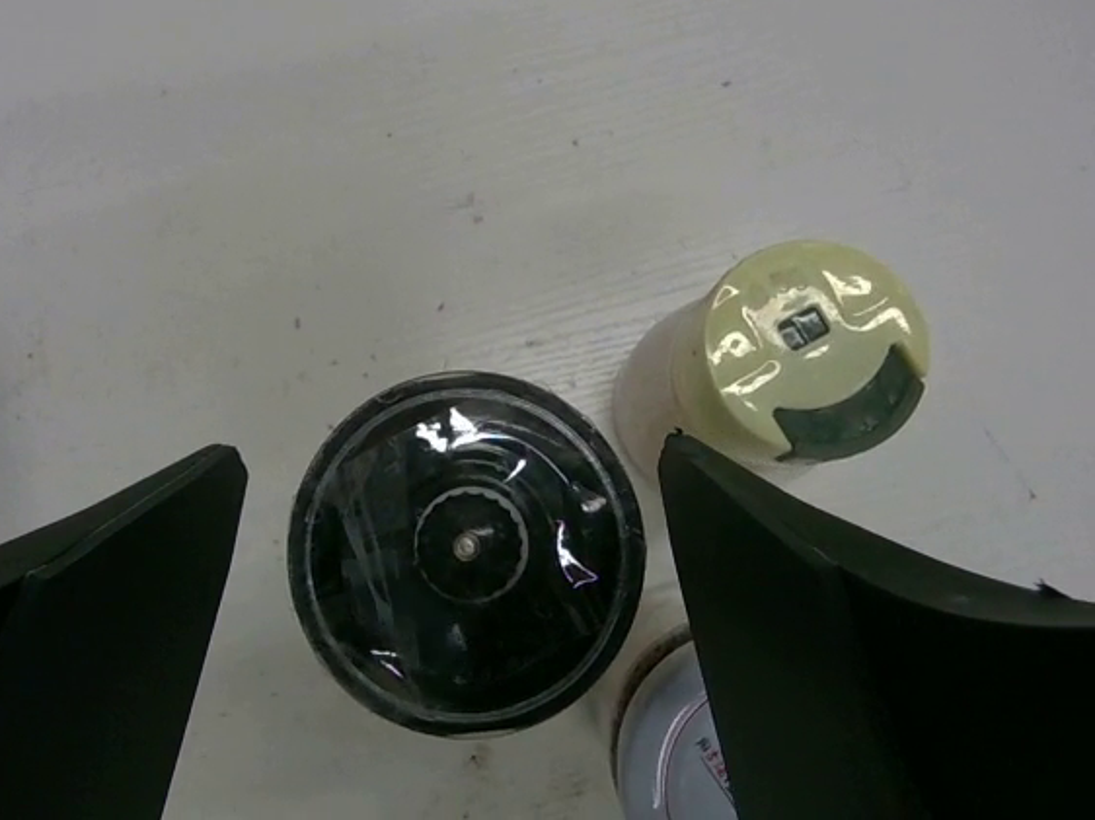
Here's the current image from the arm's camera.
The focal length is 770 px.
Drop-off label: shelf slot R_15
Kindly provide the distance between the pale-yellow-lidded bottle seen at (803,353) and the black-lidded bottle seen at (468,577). Approximately 3.3 inches.
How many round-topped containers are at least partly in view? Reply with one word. Three
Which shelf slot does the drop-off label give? Shelf slot R_15
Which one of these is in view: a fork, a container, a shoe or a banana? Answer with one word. Container
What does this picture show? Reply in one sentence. Two dark gripper fingers reach over a pale surface where a container with a round black top stands between them, near one with a pale yellow top and another with a greyish top that is partly hidden.
